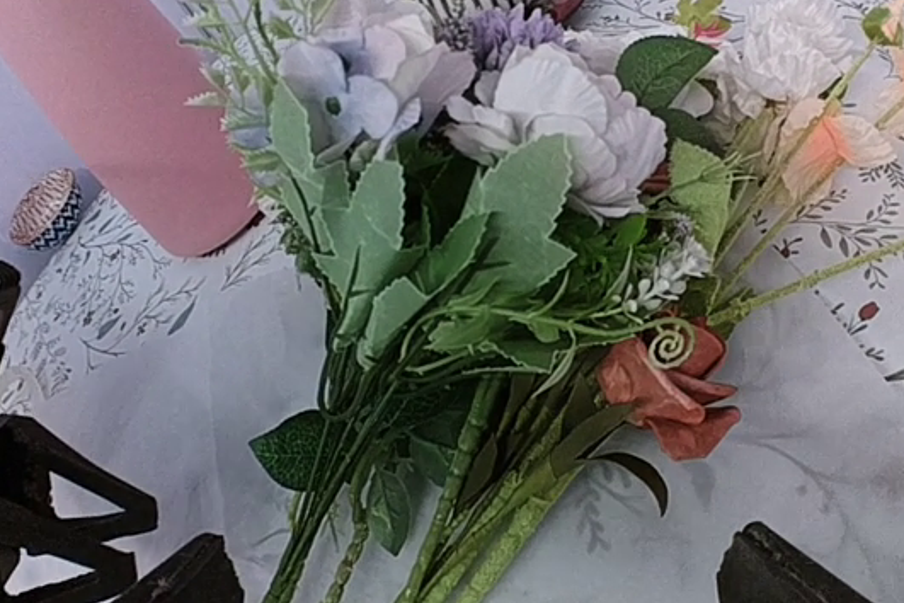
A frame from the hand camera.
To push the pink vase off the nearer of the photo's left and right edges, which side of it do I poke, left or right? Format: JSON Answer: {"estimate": "right"}
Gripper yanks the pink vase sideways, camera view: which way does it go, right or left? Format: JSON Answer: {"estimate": "right"}
